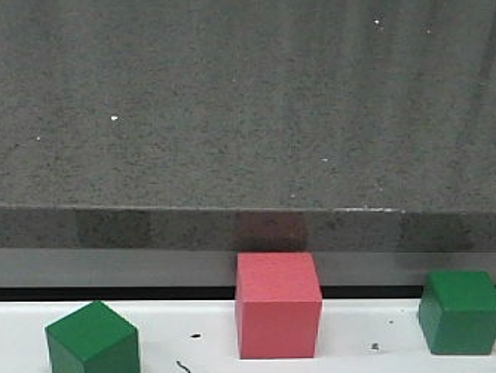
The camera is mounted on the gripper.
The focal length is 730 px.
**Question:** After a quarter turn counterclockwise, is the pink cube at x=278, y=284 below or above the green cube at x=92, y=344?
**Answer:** above

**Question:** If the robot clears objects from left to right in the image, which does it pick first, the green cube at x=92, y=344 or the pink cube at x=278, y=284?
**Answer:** the green cube

